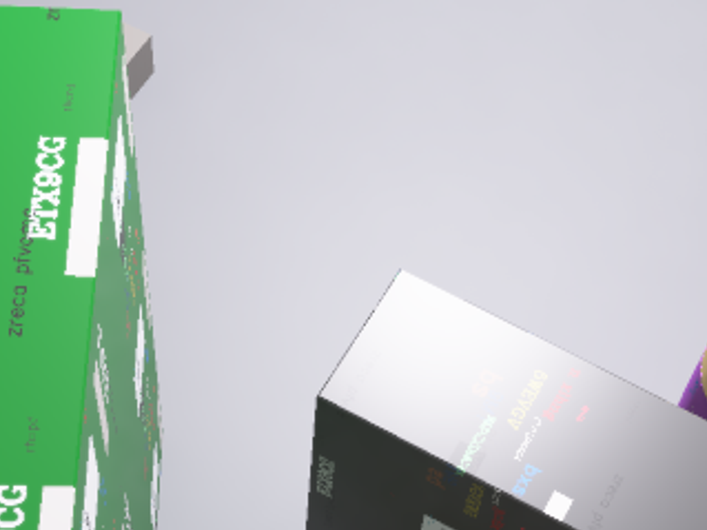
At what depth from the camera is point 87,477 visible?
44.3 cm

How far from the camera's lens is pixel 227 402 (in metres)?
0.76

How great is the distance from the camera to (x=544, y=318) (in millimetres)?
800

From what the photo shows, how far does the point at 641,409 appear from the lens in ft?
1.80

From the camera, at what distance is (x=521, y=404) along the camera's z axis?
54.8cm

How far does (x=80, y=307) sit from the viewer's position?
0.45 m

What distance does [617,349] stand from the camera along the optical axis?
2.601 feet

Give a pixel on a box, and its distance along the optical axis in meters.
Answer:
[25, 435], 0.425 meters

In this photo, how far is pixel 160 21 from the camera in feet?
2.92
